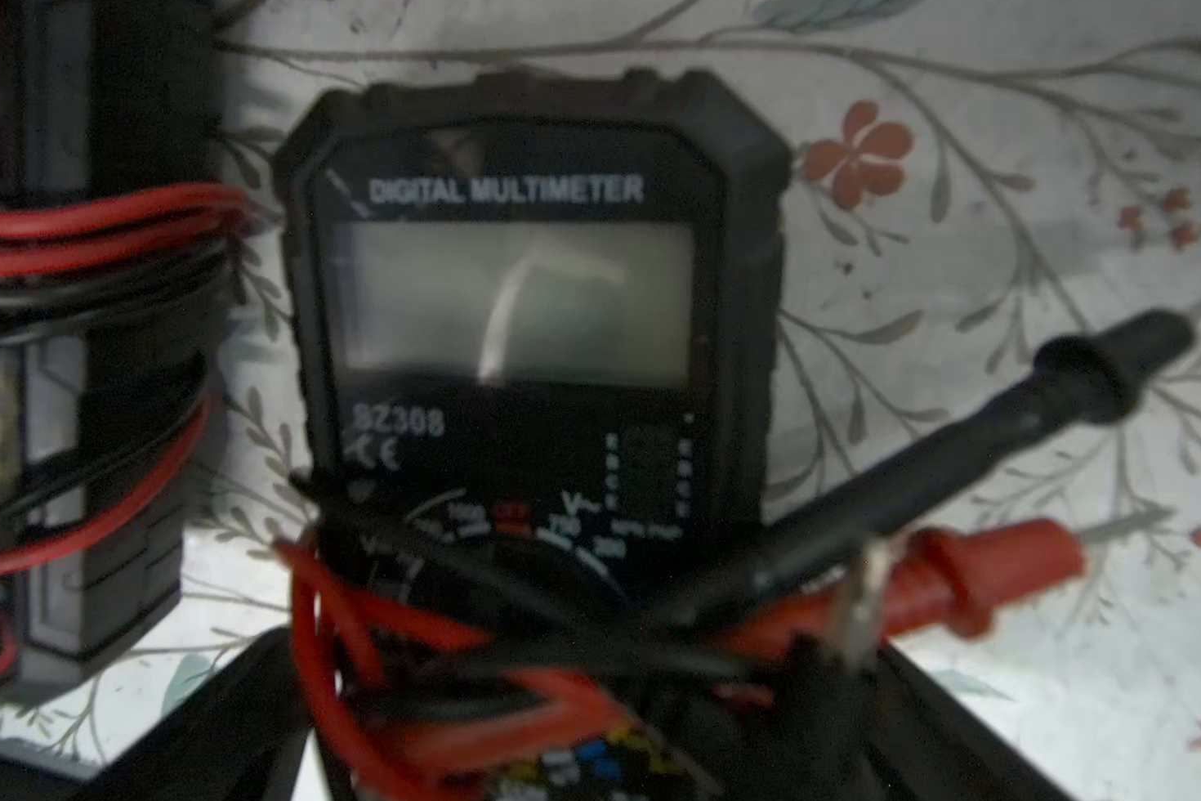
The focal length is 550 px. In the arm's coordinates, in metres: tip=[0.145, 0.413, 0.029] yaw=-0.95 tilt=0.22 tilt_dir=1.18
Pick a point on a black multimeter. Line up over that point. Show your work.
Black multimeter: pixel (533, 234)
Going straight down, the gripper lands at: (581, 659)
Offset right in the picture ≈ -0.006 m
Offset up in the picture ≈ 0.068 m
Picture right, in the arm's axes = (cos(yaw), sin(yaw)) = (cos(-0.95), sin(-0.95)) = (0.582, -0.813)
Picture up, in the arm's axes = (-sin(yaw), cos(yaw)) = (0.813, 0.582)
Move = offset right × picture right + offset up × picture up = -0.006 × (0.582, -0.813) + 0.068 × (0.813, 0.582) = (0.052, 0.044) m
Target = tip + move = (0.145, 0.413) + (0.052, 0.044) = (0.197, 0.457) m
Distance to move = √(0.052² + 0.044²) = 0.068 m
Lined up already (within 0.02 m)? 0.068 ≥ 0.02, so no
